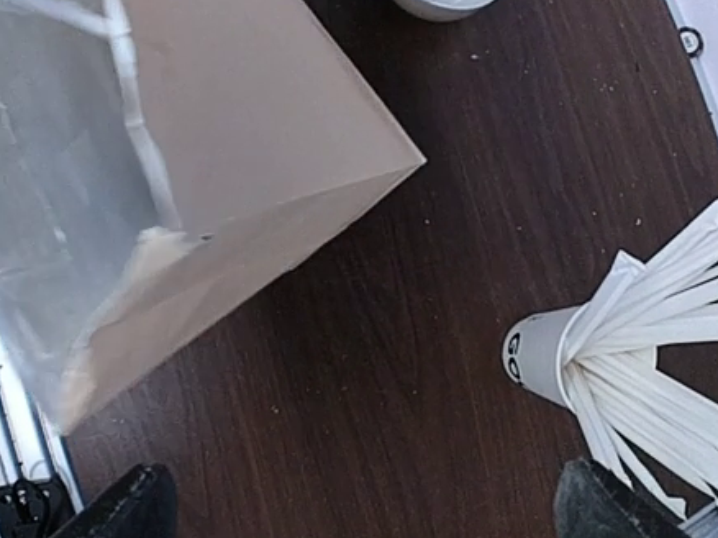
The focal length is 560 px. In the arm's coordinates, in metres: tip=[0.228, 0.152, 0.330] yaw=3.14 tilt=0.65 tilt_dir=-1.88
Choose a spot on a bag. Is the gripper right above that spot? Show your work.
Bag: at (200, 92)
Spot straight below the gripper: (268, 365)
Gap right in the picture ≈ -0.037 m
Gap up in the picture ≈ 0.107 m
Picture right, in the arm's axes = (cos(yaw), sin(yaw)) = (cos(3.14), sin(3.14)) = (-1.000, 0.002)
Picture up, in the arm's axes = (-sin(yaw), cos(yaw)) = (-0.002, -1.000)
Move = gap right × picture right + gap up × picture up = -0.037 × (-1.000, 0.002) + 0.107 × (-0.002, -1.000) = (0.037, -0.107) m
New position = tip + move = (0.228, 0.152) + (0.037, -0.107) = (0.265, 0.045) m
Distance to move = √(0.037² + (-0.107)²) = 0.113 m
Lined up (within 0.02 m)? 0.113 ≥ 0.02, so no
